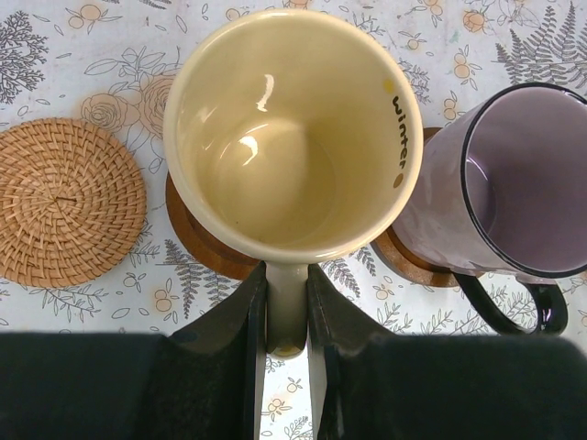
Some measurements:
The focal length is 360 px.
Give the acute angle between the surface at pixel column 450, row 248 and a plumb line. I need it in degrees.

3

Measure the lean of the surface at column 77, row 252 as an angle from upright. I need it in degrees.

88

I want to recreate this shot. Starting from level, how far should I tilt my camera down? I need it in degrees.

78

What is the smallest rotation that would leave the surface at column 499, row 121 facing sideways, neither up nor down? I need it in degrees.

1

